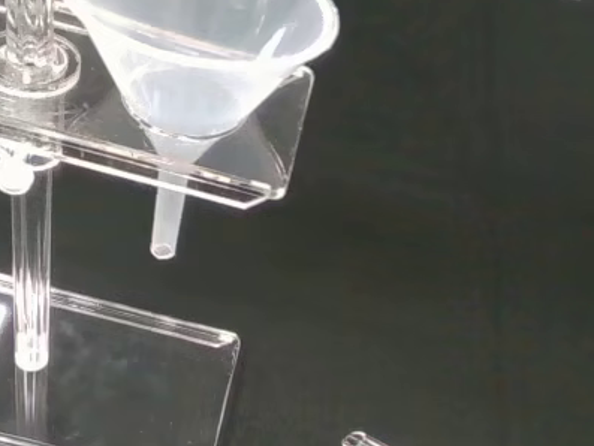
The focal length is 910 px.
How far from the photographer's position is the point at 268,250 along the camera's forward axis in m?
0.541

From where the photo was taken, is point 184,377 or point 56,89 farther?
point 184,377

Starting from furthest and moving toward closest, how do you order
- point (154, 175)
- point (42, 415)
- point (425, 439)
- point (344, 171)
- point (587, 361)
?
point (344, 171) > point (587, 361) > point (425, 439) > point (42, 415) > point (154, 175)

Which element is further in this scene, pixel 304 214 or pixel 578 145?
pixel 578 145

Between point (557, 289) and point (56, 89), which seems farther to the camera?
point (557, 289)

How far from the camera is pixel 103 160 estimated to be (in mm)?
301

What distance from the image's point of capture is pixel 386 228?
576mm

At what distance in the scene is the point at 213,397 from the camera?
45.8 cm

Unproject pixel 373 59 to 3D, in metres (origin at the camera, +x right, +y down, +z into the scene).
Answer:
(0.057, -0.124, 0.705)

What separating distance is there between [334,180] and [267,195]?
30.0 cm

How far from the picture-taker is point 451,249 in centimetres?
57.4

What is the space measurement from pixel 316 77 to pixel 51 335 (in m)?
0.302

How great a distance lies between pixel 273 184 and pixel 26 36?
10.0 centimetres

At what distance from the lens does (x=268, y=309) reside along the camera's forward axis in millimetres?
508

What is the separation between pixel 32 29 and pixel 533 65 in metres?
0.515

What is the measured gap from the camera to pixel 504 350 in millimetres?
524

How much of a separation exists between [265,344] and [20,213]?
170 millimetres

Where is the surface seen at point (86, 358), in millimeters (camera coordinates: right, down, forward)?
(-107, 69, 458)

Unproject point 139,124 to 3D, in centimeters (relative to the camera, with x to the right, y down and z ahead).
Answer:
(-5.3, -3.3, 31.0)

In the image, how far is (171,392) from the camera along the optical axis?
45.5cm

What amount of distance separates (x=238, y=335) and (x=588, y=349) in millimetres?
206

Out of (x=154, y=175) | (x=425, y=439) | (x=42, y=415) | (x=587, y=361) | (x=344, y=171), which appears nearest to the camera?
(x=154, y=175)

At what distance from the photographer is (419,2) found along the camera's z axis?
778 mm
